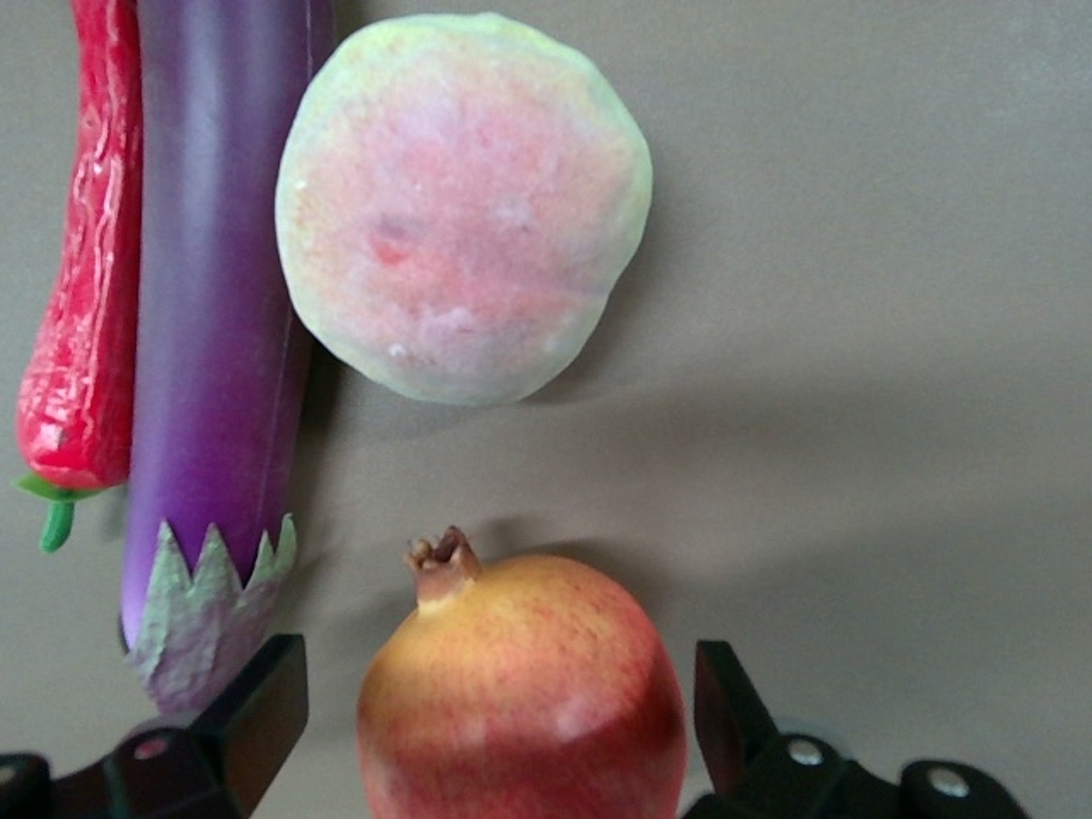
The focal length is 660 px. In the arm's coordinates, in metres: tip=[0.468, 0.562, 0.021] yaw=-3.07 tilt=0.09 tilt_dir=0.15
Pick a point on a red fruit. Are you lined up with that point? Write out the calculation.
Red fruit: pixel (521, 683)
Spot straight below the gripper: (506, 652)
Error right in the image ≈ 0.008 m
Error up in the image ≈ 0.011 m (measured in the arm's xy plane; from this camera angle, the point appears below the landing spot)
Image right, in the arm's axes = (cos(yaw), sin(yaw)) = (cos(-3.07), sin(-3.07)) = (-0.997, -0.072)
Image up, in the arm's axes = (-sin(yaw), cos(yaw)) = (0.072, -0.997)
Move = error right × image right + error up × image up = 0.008 × (-0.997, -0.072) + 0.011 × (0.072, -0.997) = (-0.007, -0.012) m
New position = tip + move = (0.468, 0.562) + (-0.007, -0.012) = (0.461, 0.550) m
Distance to move = √((-0.007)² + (-0.012)²) = 0.014 m
Lined up (within 0.02 m)? 0.014 < 0.02, so yes
